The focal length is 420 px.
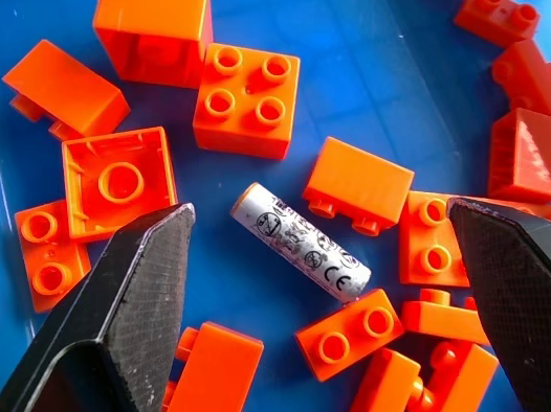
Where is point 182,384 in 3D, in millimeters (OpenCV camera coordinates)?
(-25, 48, 114)

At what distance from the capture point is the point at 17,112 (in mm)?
140

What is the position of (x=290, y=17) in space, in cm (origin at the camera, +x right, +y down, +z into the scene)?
(0.6, -7.5, 16.1)

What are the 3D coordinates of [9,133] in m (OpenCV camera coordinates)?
(-0.088, -0.024, 0.138)

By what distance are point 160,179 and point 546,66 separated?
0.473 ft

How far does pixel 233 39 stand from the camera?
15.4cm

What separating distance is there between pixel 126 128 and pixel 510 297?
0.124 meters

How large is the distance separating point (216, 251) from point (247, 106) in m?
0.048

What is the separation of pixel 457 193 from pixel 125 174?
114 mm

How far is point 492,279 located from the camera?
0.272 ft

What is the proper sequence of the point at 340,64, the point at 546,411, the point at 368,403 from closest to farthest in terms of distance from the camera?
the point at 546,411
the point at 368,403
the point at 340,64

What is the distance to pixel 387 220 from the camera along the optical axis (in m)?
0.130

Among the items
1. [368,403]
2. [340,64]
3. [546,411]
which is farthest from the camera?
[340,64]

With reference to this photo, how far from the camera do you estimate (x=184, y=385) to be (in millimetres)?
114

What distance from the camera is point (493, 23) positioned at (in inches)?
6.22

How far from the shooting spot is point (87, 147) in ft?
0.415

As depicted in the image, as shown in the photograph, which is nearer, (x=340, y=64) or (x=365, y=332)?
(x=365, y=332)

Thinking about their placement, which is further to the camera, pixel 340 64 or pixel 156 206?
pixel 340 64

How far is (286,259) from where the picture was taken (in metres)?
0.132

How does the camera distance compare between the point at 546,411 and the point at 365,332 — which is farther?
the point at 365,332

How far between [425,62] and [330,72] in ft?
0.131

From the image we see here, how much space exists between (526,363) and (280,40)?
13.2 centimetres

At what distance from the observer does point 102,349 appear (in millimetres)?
58
